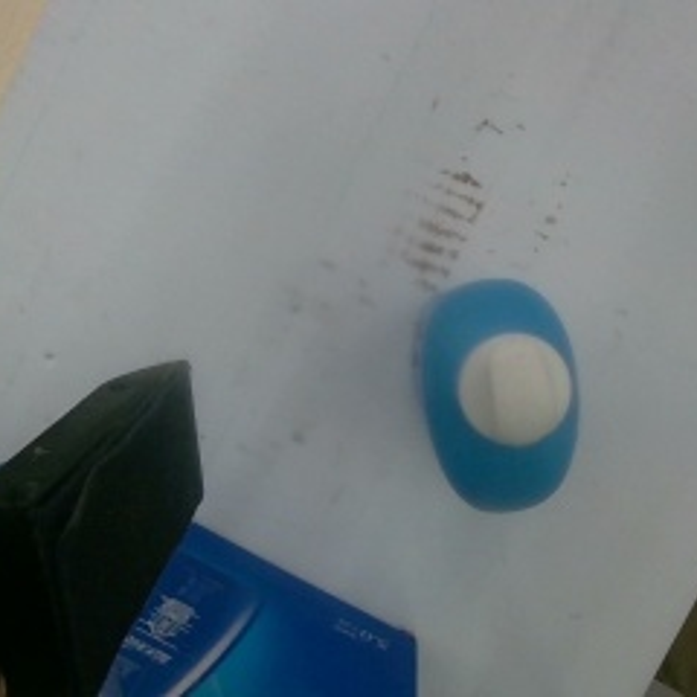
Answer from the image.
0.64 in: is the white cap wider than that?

Yes

